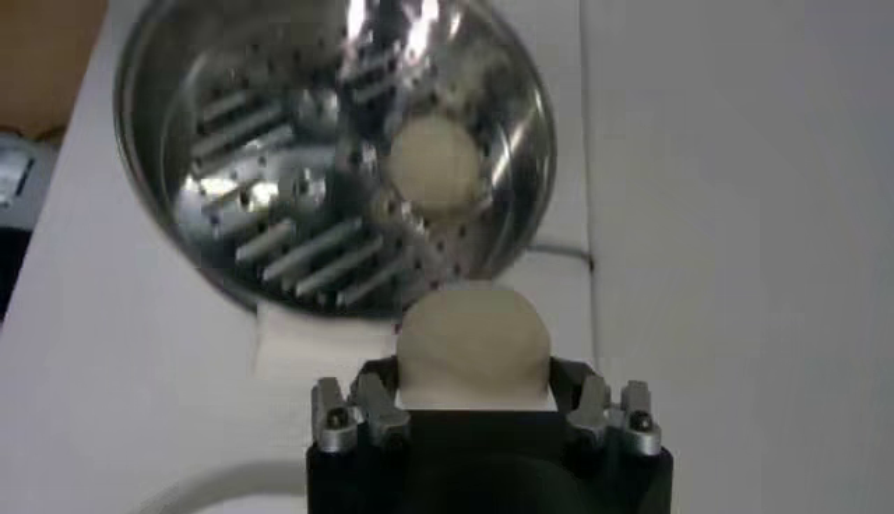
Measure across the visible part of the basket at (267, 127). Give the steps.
Physical size ~ 29.2 cm
Edge pixels: (127, 161), (555, 161)
Size in pixels = 555 - 127 = 428 px
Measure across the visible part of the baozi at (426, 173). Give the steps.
Physical size ~ 7.4 cm
Edge pixels: (401, 192), (472, 139)
Size in pixels = sqrt((472 - 401)**2 + (192 - 139)**2) = 89 px
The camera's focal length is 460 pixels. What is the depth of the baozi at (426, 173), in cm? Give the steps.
Depth = focal length * physical size / size in pixels = 460 * 7.4 / 89 = 38.2 cm
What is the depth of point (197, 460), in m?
0.423
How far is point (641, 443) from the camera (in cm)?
14.6
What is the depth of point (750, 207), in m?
0.382
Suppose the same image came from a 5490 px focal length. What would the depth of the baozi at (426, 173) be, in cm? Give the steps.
Depth = focal length * physical size / size in pixels = 5490 * 7.4 / 89 = 456.5 cm
